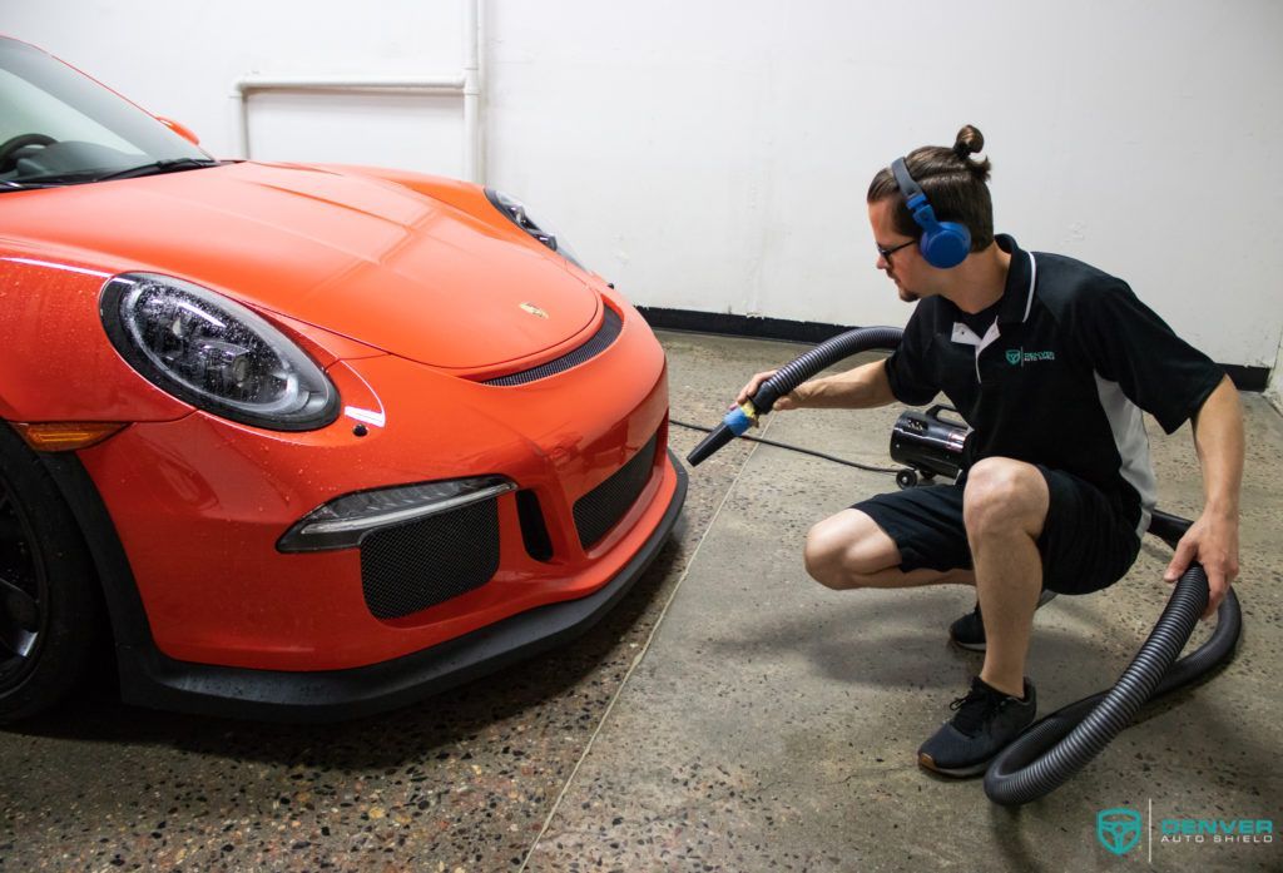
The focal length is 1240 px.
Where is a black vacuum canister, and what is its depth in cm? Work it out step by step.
Position in the image: (929, 441)
Edge pixels: (891, 431), (961, 450)
Size in the image = sqrt((961 - 891)**2 + (450 - 431)**2) = 73 px
Real size ~ 17.2 cm
Depth = focal length * real size / size in the image = 1240 * 17.2 / 73 = 292.2 cm
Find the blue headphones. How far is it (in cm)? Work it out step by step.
Position in the image: (934, 231)
Edge pixels: (892, 162), (957, 264)
Size in the image = sqrt((957 - 892)**2 + (264 - 162)**2) = 121 px
Real size ~ 19.3 cm
Depth = focal length * real size / size in the image = 1240 * 19.3 / 121 = 197.8 cm
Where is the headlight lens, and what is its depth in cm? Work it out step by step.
Position in the image: (214, 352)
Edge pixels: (104, 293), (335, 417)
Size in the image = sqrt((335 - 104)**2 + (417 - 293)**2) = 262 px
Real size ~ 38.4 cm
Depth = focal length * real size / size in the image = 1240 * 38.4 / 262 = 181.7 cm
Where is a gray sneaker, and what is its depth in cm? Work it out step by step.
Position in the image: (977, 729)
Edge pixels: (926, 768), (1033, 688)
Size in the image = sqrt((1033 - 926)**2 + (768 - 688)**2) = 134 px
Real size ~ 21.6 cm
Depth = focal length * real size / size in the image = 1240 * 21.6 / 134 = 199.9 cm
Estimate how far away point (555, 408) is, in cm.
205.6
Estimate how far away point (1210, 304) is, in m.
4.16
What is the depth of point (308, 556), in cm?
179.3
